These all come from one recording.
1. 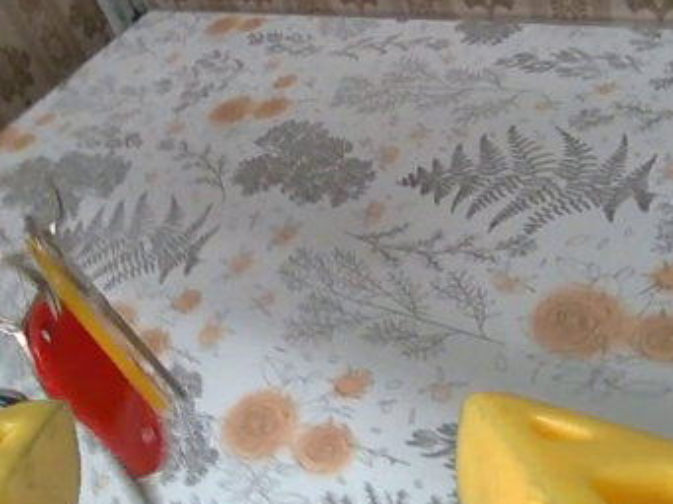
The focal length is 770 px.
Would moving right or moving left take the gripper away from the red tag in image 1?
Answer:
Right
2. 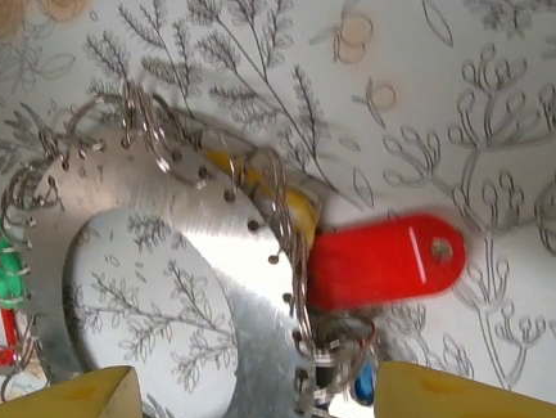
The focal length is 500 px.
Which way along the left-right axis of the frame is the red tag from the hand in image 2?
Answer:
Right
